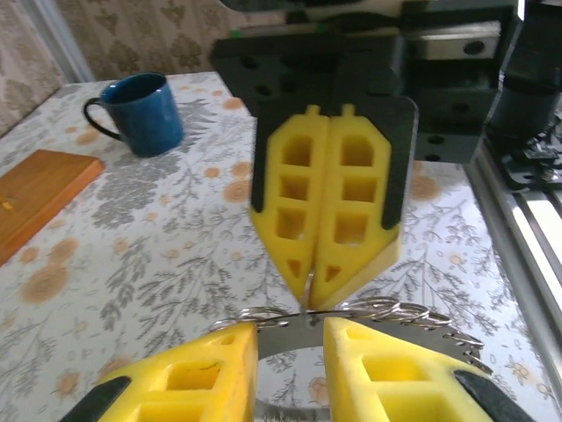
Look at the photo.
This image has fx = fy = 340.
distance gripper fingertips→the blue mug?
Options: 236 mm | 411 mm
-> 411 mm
